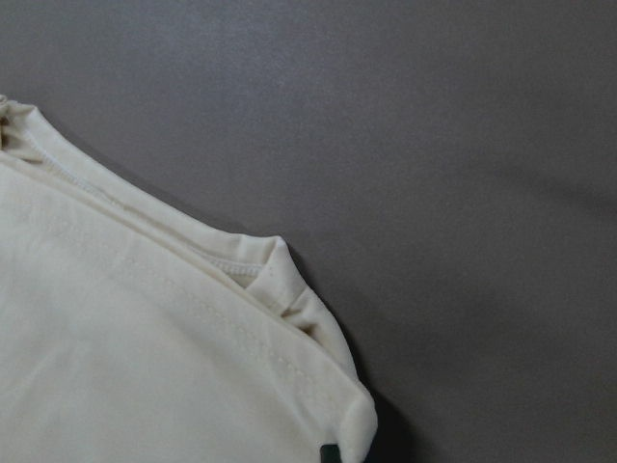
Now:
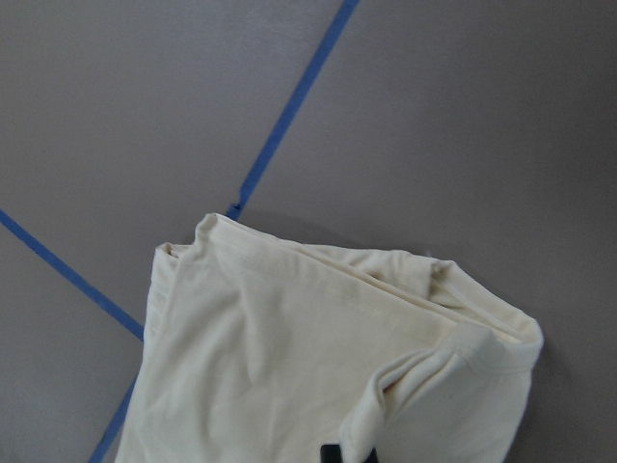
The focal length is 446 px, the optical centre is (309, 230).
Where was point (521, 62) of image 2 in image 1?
out of view
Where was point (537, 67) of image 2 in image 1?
out of view
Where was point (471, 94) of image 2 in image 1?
out of view
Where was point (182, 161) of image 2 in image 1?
out of view
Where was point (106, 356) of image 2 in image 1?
out of view
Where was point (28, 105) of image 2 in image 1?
out of view
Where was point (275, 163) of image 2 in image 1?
out of view
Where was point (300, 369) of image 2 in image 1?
out of view
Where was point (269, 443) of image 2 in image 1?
out of view
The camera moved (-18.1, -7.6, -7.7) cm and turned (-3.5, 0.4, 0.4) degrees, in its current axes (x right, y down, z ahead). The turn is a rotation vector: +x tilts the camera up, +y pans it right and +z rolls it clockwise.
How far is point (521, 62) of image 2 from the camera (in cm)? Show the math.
Match in image 1: out of view, so can't triangulate
Depth: about 27.3 cm
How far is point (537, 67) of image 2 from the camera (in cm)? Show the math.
Match in image 1: out of view, so can't triangulate
Depth: about 27.0 cm
